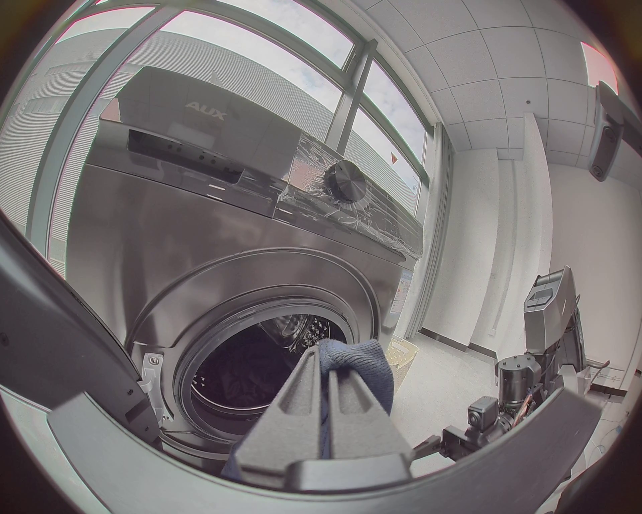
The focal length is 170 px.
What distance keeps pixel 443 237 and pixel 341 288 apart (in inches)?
93.07

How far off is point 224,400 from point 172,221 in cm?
40.1

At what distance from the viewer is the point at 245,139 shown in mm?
142

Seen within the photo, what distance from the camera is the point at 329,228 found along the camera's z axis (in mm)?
221

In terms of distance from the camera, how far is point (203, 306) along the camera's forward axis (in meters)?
0.159

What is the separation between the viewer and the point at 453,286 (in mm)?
1938

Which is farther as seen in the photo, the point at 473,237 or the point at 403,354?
the point at 473,237

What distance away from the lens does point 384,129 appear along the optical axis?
1282mm

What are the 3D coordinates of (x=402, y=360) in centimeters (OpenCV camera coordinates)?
(44.9, 58.5, 83.6)

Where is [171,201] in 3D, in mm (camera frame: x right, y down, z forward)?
(-135, -50, 121)

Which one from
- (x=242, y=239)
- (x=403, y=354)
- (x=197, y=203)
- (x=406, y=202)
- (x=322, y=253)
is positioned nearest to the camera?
(x=197, y=203)

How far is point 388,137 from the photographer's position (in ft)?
4.461

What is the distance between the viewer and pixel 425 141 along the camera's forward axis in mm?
1868

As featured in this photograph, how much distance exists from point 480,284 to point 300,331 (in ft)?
7.729

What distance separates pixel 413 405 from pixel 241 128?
1304mm

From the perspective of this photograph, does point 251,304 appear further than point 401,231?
No

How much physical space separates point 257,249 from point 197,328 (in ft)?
0.369

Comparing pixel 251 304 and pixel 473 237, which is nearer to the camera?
pixel 251 304

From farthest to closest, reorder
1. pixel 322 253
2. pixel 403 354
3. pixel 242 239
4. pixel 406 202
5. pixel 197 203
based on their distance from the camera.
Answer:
pixel 406 202 → pixel 403 354 → pixel 322 253 → pixel 242 239 → pixel 197 203

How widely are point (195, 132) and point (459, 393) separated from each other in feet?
5.710

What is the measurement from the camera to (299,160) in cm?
18.1

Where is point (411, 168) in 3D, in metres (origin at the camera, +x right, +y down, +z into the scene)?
(1.012, -1.010, 1.719)

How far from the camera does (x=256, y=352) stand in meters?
0.430
